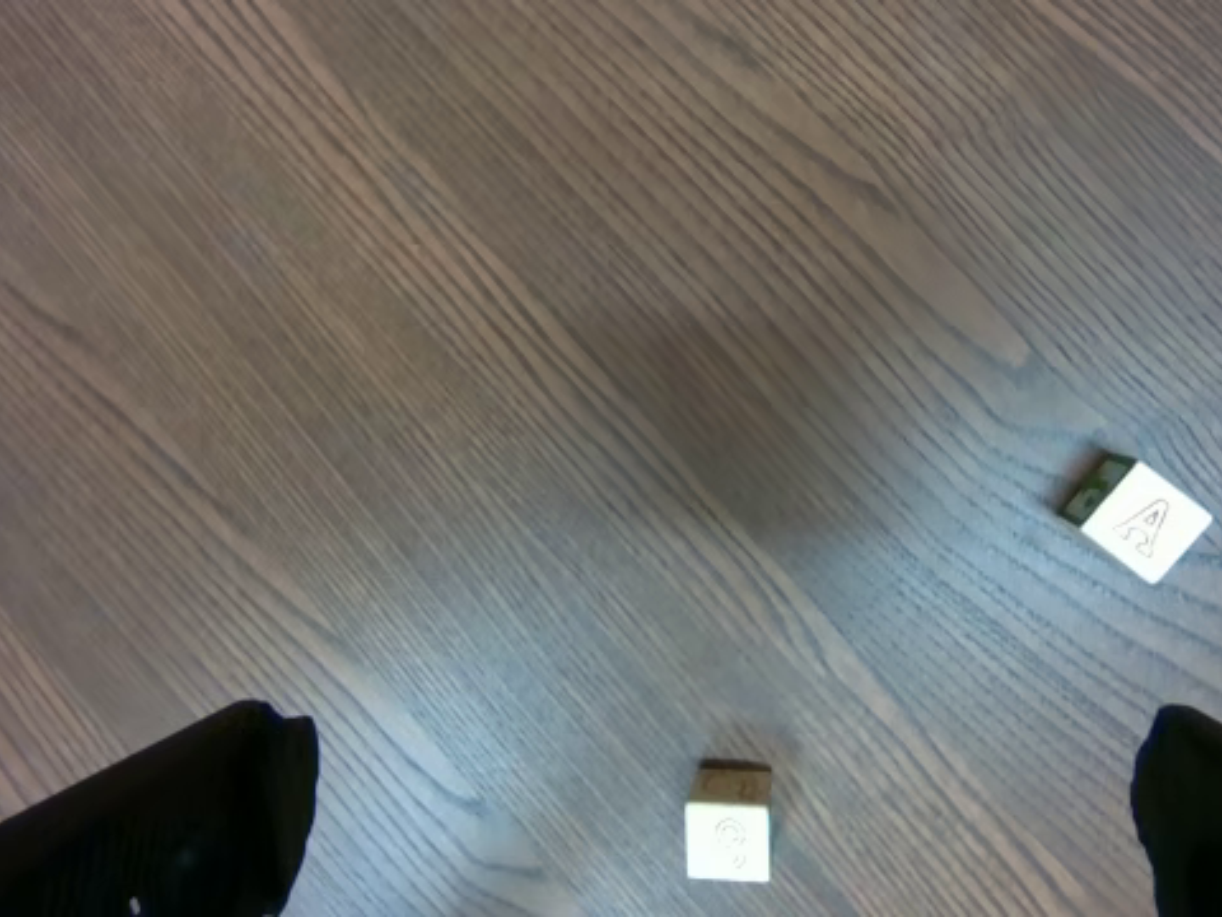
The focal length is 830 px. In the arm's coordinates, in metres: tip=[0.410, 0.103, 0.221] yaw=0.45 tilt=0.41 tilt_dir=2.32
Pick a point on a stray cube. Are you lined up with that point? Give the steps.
Stray cube: at (726, 811)
Going straight down, the gripper lands at: (765, 511)
Offset right in the image ≈ -0.012 m
Offset up in the image ≈ -0.108 m
Image right, in the arm's axes = (cos(yaw), sin(yaw)) = (cos(0.45), sin(0.45)) = (0.900, 0.435)
Image up, in the arm's axes = (-sin(yaw), cos(yaw)) = (-0.435, 0.900)
Move = offset right * image right + offset up * image up = -0.012 * (0.900, 0.435) + (-0.108) * (-0.435, 0.900) = (0.036, -0.102) m
Goal = tip + move = (0.410, 0.103) + (0.036, -0.102) = (0.446, 0.001) m
Length of the move = sqrt(0.036^2 + (-0.102)^2) = 0.108 m
Lined up (within 0.02 m)? 0.108 >= 0.02, so no
